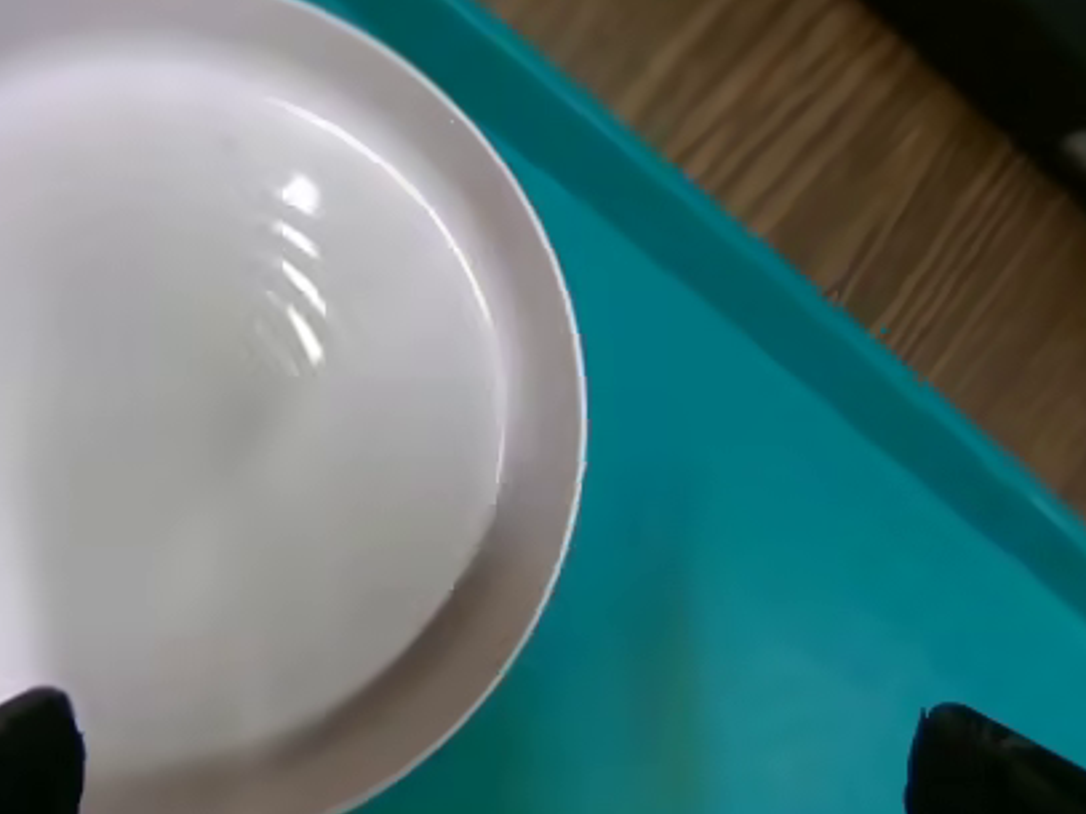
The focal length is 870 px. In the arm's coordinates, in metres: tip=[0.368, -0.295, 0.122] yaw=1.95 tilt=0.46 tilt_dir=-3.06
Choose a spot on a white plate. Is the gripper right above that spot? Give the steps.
White plate: pixel (113, 393)
Going straight down, the gripper lands at: (427, 568)
Error right in the image: about -0.071 m
Error up in the image: about 0.040 m
Image right, in the arm's axes = (cos(yaw), sin(yaw)) = (cos(1.95), sin(1.95)) = (-0.370, 0.929)
Image up, in the arm's axes = (-sin(yaw), cos(yaw)) = (-0.929, -0.370)
Move = error right * image right + error up * image up = -0.071 * (-0.370, 0.929) + 0.040 * (-0.929, -0.370) = (-0.011, -0.081) m
Goal = tip + move = (0.368, -0.295) + (-0.011, -0.081) = (0.357, -0.376) m
Length of the move = sqrt((-0.011)^2 + (-0.081)^2) = 0.082 m
Lined up (within 0.02 m)? 0.082 >= 0.02, so no
